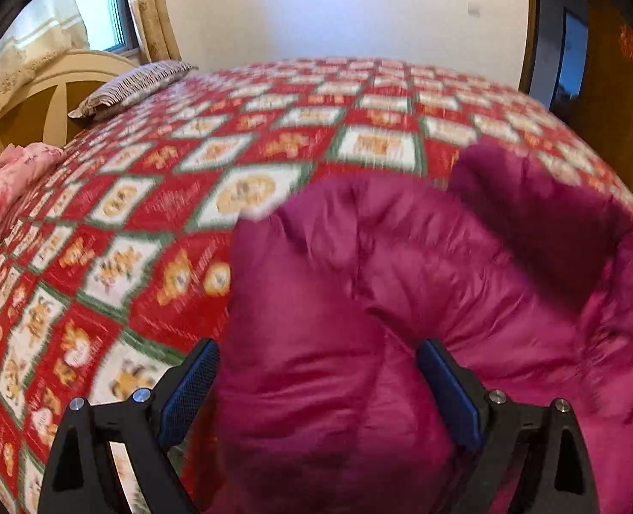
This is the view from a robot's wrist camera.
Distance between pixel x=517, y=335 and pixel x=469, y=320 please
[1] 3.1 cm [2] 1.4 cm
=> [1] 3.1 cm
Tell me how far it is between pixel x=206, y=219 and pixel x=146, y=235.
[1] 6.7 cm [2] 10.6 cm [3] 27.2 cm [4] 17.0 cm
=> [1] 6.7 cm
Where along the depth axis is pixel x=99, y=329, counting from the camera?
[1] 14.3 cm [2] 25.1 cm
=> [1] 14.3 cm
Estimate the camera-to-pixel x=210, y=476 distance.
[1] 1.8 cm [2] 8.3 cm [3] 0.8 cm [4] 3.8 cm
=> [2] 8.3 cm
